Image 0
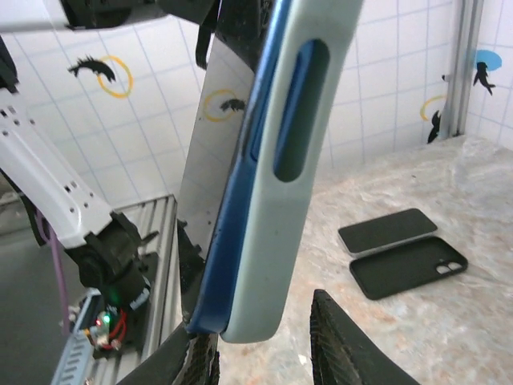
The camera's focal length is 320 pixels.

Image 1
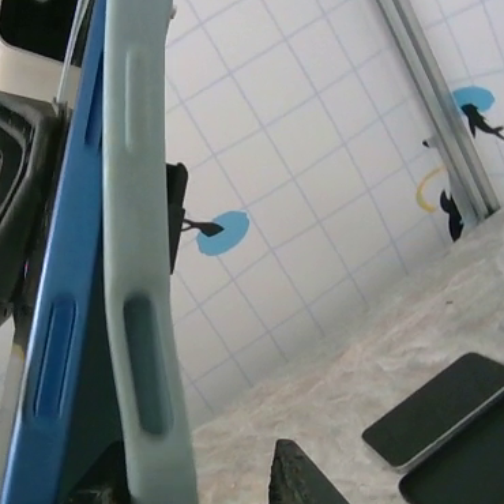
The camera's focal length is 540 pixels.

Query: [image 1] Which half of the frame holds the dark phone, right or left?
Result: right
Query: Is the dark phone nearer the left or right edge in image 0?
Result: right
